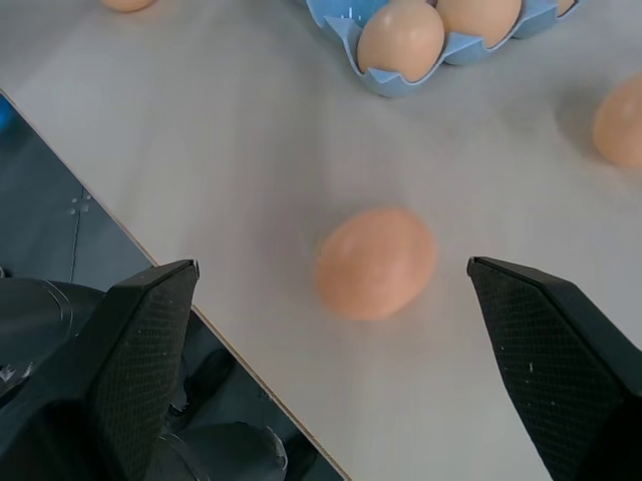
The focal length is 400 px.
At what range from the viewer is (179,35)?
29.2cm

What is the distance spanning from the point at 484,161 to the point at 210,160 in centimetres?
15.0

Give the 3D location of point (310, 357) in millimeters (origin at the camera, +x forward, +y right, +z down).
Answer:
(168, -2, 50)

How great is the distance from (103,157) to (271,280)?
0.141m

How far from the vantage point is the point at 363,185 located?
206 mm

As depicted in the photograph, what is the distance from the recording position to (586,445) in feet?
0.201

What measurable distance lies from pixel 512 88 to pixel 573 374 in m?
0.207

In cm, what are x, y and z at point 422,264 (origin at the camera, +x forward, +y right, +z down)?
(16.2, 4.4, 1.0)

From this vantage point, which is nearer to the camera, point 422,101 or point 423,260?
point 423,260

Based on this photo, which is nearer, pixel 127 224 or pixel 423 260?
pixel 423 260

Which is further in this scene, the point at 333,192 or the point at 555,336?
the point at 333,192

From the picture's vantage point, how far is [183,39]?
11.37 inches

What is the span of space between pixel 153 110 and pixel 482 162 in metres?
0.202

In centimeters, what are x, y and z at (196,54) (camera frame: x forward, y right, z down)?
(27.8, -8.3, -13.1)

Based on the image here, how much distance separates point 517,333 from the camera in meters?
0.081

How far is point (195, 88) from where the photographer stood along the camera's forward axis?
0.261 meters

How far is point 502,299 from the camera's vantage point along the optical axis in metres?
0.089

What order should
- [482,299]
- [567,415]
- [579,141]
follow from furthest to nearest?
1. [579,141]
2. [482,299]
3. [567,415]

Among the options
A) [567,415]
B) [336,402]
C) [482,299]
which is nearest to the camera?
[567,415]

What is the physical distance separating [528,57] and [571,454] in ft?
0.786

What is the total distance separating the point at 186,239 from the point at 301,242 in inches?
2.40

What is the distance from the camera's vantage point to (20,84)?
286 millimetres

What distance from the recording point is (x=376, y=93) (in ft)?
0.776
